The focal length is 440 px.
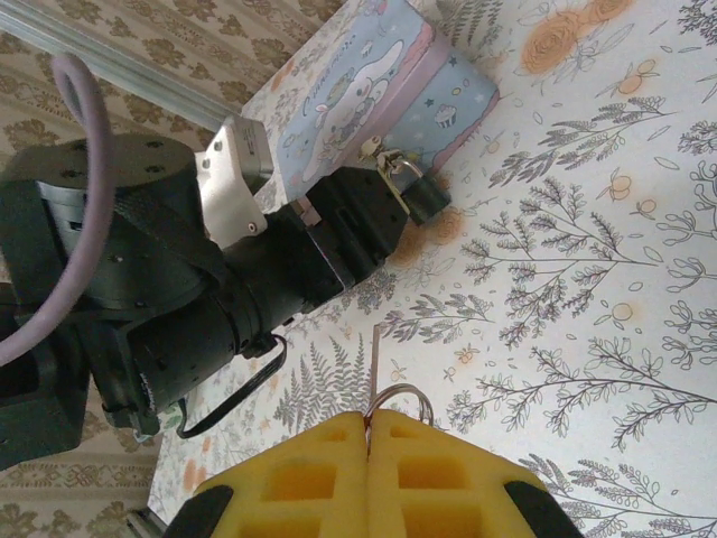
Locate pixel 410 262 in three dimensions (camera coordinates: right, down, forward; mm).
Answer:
(38, -5, 344)

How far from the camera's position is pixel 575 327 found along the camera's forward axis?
22.9 cm

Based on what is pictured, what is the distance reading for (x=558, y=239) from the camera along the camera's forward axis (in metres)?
0.25

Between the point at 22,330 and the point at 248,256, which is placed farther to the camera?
the point at 248,256

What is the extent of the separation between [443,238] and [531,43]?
0.499ft

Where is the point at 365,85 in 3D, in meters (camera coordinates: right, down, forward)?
(0.003, -0.135, 0.322)

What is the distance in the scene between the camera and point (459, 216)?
31.6 cm

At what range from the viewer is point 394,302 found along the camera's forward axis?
1.131 feet

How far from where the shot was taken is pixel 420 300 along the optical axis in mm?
324

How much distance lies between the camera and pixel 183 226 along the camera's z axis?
168mm

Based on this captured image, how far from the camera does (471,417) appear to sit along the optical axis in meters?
0.26

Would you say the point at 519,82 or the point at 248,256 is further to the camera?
the point at 519,82

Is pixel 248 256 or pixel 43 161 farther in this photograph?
pixel 248 256

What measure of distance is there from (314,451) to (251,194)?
0.681 feet

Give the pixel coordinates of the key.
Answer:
(375, 364)

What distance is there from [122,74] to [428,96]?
714 mm

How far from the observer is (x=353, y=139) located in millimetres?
316

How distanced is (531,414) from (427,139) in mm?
198

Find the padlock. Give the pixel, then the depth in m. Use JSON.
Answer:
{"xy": [417, 193], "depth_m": 0.318}
